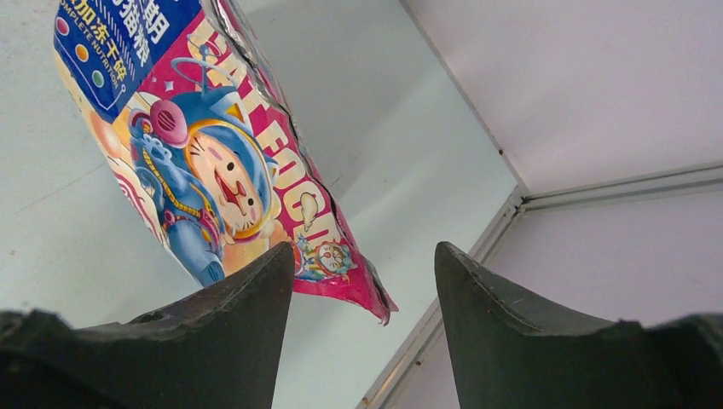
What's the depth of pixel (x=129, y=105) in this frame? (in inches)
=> 9.9 inches.
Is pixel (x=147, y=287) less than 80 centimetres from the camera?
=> Yes.
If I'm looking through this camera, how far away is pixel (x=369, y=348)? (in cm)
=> 51.5 centimetres.
